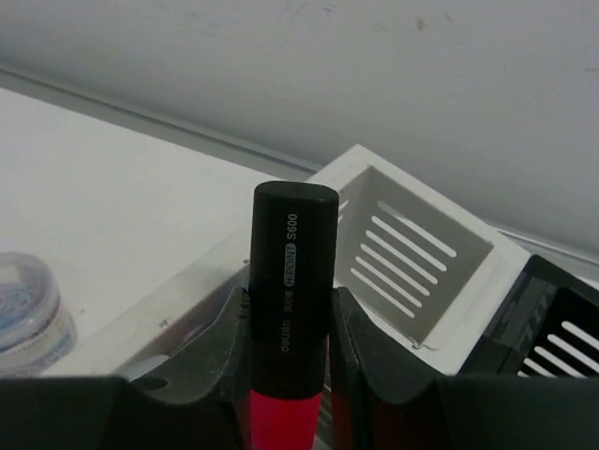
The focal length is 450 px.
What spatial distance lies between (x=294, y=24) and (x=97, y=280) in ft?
0.873

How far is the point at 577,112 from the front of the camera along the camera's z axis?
0.366 metres

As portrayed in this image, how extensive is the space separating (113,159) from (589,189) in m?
0.428

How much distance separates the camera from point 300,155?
1.560 feet

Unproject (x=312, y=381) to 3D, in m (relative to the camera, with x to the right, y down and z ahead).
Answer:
(0.004, 0.046, 0.134)

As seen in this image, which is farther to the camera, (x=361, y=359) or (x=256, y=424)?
(x=256, y=424)

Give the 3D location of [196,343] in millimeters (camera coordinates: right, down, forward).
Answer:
(-22, 25, 97)

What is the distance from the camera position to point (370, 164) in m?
0.241

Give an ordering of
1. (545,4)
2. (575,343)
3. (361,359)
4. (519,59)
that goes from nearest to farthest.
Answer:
(361,359)
(575,343)
(545,4)
(519,59)

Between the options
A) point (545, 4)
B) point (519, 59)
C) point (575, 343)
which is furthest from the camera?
point (519, 59)

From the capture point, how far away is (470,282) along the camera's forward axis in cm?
19.7

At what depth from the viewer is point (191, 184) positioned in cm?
39.2

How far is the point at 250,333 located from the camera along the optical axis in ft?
0.410

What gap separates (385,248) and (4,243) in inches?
10.75

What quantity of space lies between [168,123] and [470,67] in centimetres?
29.7

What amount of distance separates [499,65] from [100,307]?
0.353m

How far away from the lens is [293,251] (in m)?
0.127

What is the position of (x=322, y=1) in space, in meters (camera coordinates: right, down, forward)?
(0.019, -0.185, 0.375)

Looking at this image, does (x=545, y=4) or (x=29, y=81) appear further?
(x=29, y=81)

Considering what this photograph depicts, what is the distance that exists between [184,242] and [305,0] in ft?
0.734

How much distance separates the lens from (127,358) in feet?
0.504

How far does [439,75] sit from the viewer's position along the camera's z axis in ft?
1.256
